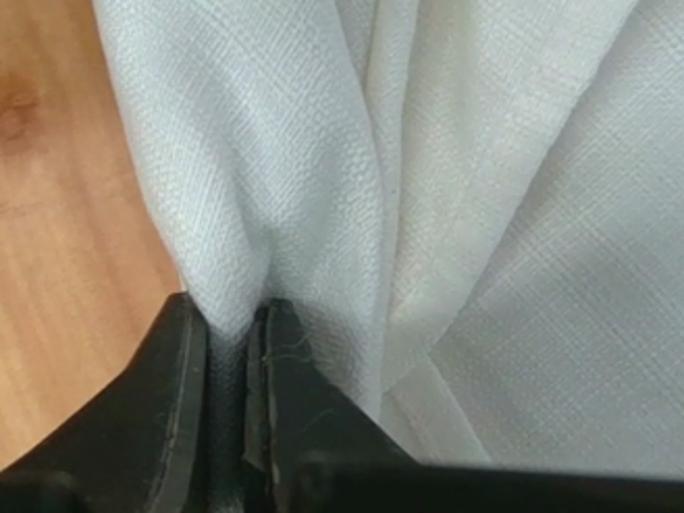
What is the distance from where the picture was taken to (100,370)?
165 mm

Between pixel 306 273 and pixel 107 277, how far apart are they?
0.047m

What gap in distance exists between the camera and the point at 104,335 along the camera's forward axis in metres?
0.164

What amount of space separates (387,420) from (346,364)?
24mm

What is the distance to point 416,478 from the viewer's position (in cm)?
3.5

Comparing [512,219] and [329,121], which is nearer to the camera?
[329,121]

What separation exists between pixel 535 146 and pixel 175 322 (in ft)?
0.208

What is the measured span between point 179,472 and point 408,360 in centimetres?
7.8

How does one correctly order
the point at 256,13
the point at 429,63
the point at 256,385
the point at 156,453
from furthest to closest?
the point at 429,63
the point at 256,13
the point at 256,385
the point at 156,453

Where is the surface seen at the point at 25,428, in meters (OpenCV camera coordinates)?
(-0.061, 0.033, 0.167)

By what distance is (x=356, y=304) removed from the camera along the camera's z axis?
135 millimetres

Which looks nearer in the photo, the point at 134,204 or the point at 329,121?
the point at 329,121

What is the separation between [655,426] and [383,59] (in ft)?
0.247

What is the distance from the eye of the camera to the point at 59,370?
0.165 m

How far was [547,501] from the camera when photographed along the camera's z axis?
0.035 m

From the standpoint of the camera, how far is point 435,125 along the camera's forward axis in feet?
0.480

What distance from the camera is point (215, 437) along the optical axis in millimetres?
103

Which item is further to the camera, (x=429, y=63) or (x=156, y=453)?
(x=429, y=63)

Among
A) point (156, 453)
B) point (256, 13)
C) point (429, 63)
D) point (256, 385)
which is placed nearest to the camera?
point (156, 453)

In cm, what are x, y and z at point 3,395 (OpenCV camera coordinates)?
(-6.5, 2.7, 16.7)

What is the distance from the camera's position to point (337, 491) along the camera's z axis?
3.5 centimetres

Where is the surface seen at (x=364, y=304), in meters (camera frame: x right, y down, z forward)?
(0.003, 0.007, 0.135)

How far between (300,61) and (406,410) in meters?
0.064
